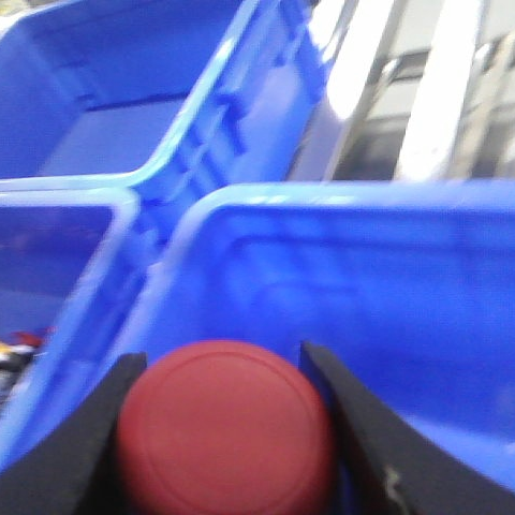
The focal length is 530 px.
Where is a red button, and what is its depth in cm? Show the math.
Pixel: (224, 433)
Edges: (118, 427), (330, 427)
Size in pixels = 330 - 118 = 212 px
True size ≈ 3.4 cm
Distance from the camera = focal length × true size / size in pixels = 530 × 3.4 / 212 = 8.5 cm
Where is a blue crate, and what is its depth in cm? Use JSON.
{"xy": [58, 260], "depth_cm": 47.4}
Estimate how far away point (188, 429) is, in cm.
8.3
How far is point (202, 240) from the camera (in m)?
0.30
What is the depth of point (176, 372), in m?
0.09
